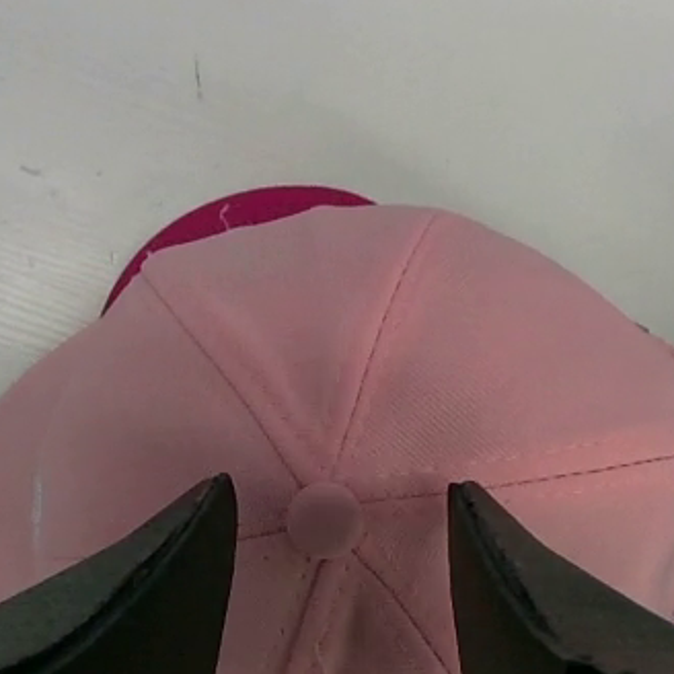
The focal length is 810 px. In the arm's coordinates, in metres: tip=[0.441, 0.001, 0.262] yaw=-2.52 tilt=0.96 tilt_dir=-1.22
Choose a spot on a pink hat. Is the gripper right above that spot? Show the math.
Pink hat: pixel (356, 360)
Where the gripper would land: (323, 486)
Offset right in the picture ~ 0.009 m
Offset up in the picture ~ 0.026 m
Picture right, in the arm's axes = (cos(yaw), sin(yaw)) = (cos(-2.52), sin(-2.52)) = (-0.813, -0.582)
Picture up, in the arm's axes = (-sin(yaw), cos(yaw)) = (0.582, -0.813)
Move = offset right * picture right + offset up * picture up = 0.009 * (-0.813, -0.582) + 0.026 * (0.582, -0.813) = (0.008, -0.026) m
Goal = tip + move = (0.441, 0.001) + (0.008, -0.026) = (0.449, -0.025) m
Length of the move = sqrt(0.008**2 + (-0.026)**2) = 0.027 m
Lined up (within 0.02 m)? 0.027 >= 0.02, so no
